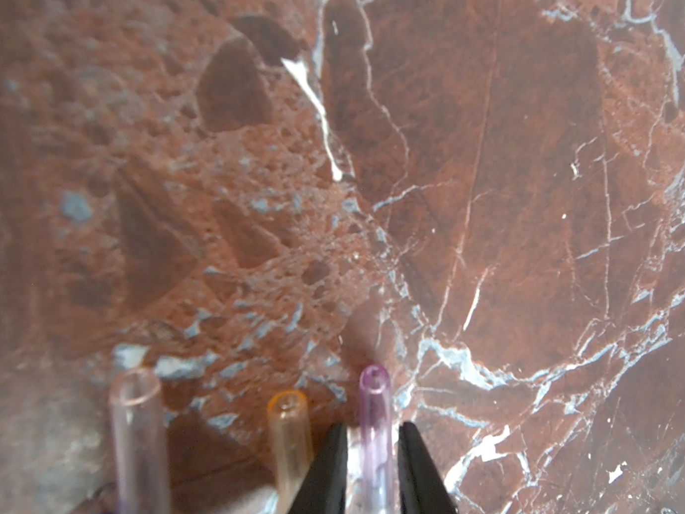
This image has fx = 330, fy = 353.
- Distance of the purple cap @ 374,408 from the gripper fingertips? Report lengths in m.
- 0.008 m.
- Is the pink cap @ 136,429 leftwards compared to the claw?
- Yep.
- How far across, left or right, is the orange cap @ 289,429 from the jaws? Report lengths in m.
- Left 0.021 m.
